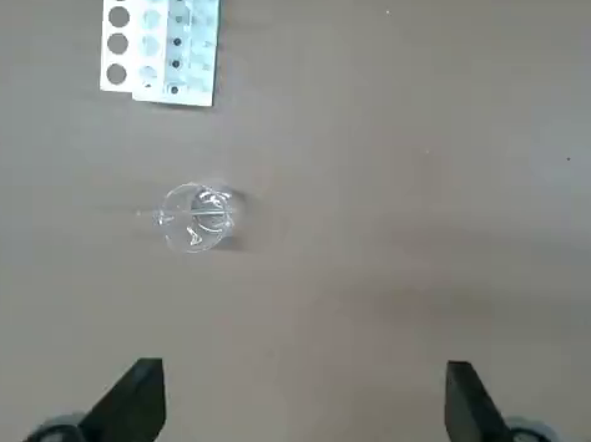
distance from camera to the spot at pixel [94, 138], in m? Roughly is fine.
0.64 m

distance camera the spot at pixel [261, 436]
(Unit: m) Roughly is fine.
0.67 m

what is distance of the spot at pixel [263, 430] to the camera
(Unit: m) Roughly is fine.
0.67 m

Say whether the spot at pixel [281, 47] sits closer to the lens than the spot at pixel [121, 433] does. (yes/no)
no

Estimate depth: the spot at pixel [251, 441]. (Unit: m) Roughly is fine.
0.67 m

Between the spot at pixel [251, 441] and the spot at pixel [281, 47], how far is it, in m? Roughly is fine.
0.53 m

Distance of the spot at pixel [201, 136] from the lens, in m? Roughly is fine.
0.63 m

